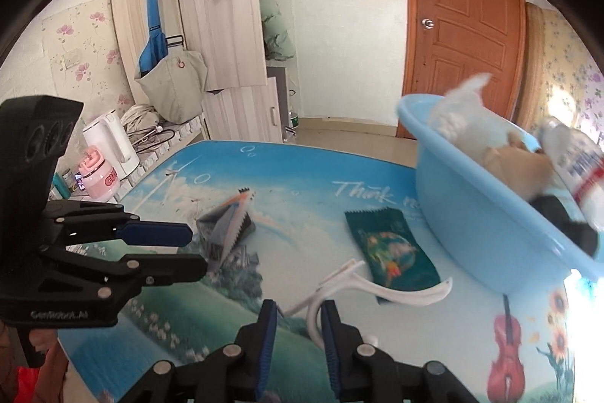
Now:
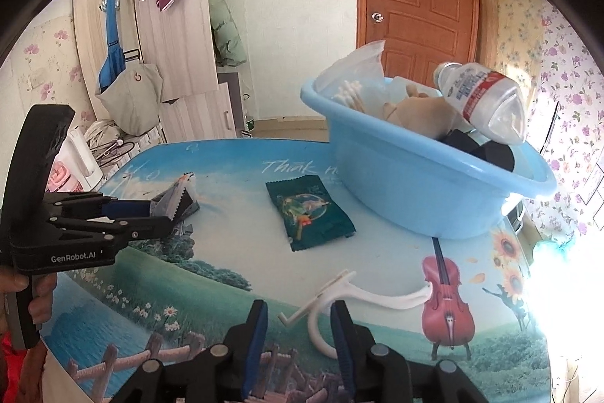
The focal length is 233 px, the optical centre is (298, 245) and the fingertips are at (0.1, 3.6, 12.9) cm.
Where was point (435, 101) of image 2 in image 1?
[538, 160]
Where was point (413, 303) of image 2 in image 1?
[482, 364]
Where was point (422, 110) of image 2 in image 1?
[526, 168]
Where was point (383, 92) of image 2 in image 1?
[484, 132]
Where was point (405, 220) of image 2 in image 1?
[480, 271]
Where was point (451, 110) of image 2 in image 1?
[550, 173]
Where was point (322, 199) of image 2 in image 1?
[408, 242]
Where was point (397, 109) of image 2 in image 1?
[501, 159]
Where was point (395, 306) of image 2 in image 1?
[467, 366]
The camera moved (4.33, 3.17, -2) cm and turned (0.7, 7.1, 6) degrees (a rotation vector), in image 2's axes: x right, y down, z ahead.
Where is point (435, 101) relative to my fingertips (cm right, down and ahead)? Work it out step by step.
Same point in image 1: (538, 160)
Lens distortion: too large to triangulate
Estimated depth ≈ 12.1 cm
Right of the camera ≈ 9.7 cm
Down from the camera ≈ -10.2 cm
Offset = (right, down, depth) - fingertips = (9.7, -10.2, 12.1) - (0.1, 3.6, 12.9) = (9.6, -13.8, -0.8) cm
Is that point where the fingertips would close? no
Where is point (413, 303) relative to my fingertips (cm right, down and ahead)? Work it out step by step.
Same point in image 1: (482, 364)
Lens distortion: too large to triangulate
Estimated depth ≈ 14.0 cm
Right of the camera ≈ 7.7 cm
Down from the camera ≈ 3.8 cm
Offset = (right, down, depth) - fingertips = (7.7, 3.8, 14.0) - (0.1, 3.6, 12.9) = (7.6, 0.2, 1.1) cm
Is that point where the fingertips would close? no
